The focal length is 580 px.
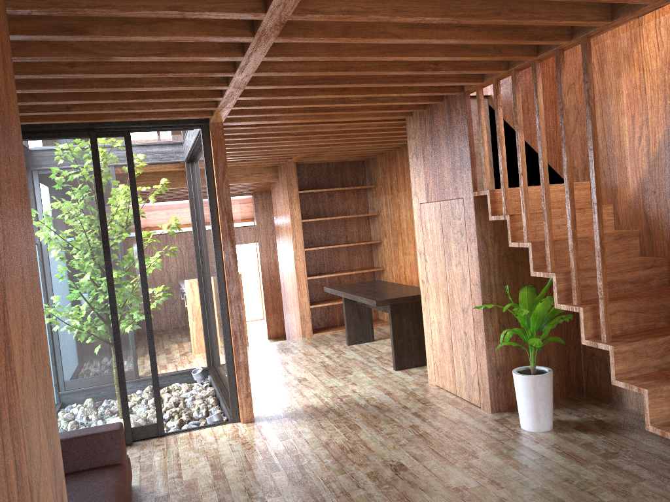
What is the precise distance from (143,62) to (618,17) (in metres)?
2.29

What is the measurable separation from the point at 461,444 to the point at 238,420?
1.77 m

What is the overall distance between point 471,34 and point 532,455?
2378 mm

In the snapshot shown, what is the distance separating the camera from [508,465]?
330cm

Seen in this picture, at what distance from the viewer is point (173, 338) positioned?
8453 millimetres

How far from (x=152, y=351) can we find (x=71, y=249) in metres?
0.93

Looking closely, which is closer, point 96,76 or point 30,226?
point 30,226

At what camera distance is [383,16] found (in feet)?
7.82

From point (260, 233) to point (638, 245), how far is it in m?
7.00

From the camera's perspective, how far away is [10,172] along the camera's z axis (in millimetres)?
934

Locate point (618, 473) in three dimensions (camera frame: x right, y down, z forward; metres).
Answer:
(1.46, 1.17, 3.09)

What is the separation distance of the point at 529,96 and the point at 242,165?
12.5 ft

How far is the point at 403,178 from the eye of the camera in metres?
7.09

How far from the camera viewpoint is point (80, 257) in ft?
13.4

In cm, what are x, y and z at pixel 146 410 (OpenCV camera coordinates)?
(-147, 116, 430)

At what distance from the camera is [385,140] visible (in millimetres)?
6220

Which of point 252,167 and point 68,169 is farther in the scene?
point 252,167

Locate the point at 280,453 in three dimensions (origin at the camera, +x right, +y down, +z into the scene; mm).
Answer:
(-420, 1304, 3799)

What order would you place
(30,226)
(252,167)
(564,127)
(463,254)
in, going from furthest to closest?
1. (252,167)
2. (463,254)
3. (564,127)
4. (30,226)

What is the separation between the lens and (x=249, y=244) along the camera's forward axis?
39.6ft

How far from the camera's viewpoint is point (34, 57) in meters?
2.47

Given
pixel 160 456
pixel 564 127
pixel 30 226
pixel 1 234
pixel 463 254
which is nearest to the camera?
pixel 1 234

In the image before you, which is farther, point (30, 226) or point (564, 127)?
point (564, 127)
